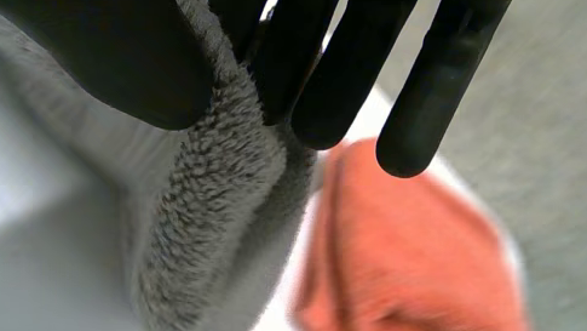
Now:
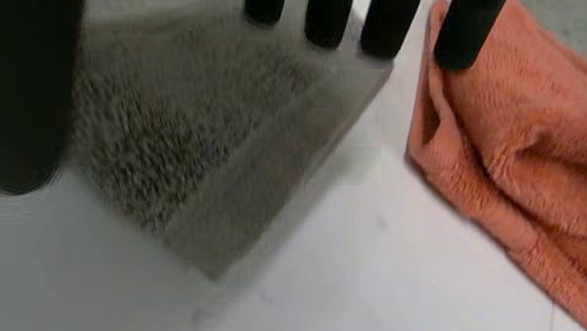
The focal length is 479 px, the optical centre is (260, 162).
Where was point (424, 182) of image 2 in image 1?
out of view
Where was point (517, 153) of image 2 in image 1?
[377, 319]
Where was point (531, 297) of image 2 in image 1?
out of view
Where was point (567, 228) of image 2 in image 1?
out of view
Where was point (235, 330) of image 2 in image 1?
out of view
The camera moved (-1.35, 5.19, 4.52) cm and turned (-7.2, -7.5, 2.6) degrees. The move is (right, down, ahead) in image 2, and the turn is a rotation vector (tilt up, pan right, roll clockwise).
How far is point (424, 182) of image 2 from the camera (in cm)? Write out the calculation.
Same point in image 1: out of view, so can't triangulate
Estimated depth ≈ 23.2 cm
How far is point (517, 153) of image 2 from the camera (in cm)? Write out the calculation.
Same point in image 1: (377, 319)
Lens distortion: small
Without the rotation = (377, 319) rotated by (7.2, 7.5, -2.6) degrees = (447, 253)
Parallax in y = 253 − 153 = 100 px
Pixels from centre = 253 − 162 = 91 px
Depth = (focal length × move down − pixels from centre × move ahead) ÷ parallax = (479 × 5.19 − 91 × 4.52) ÷ 100 = (2486.01 − 411.32) ÷ 100 = 2074.69 ÷ 100 = 20.7 cm
